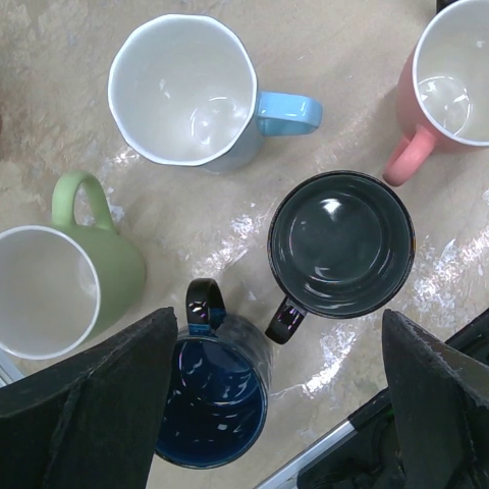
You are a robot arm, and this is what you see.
Would shifting the glossy black cup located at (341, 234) to the right, in the camera's view, reduce its clearance from the green mug?
No
If pixels are streamed from the bottom row upward, does the green mug arrive after the blue handle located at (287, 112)?
No
Suppose the blue handle got nudged directly toward the green mug. Would it move to the right or left in the image?
Left
With image rows numbered from the top starting at zero, is the row number of the glossy black cup smaller than that of the blue handle?
No
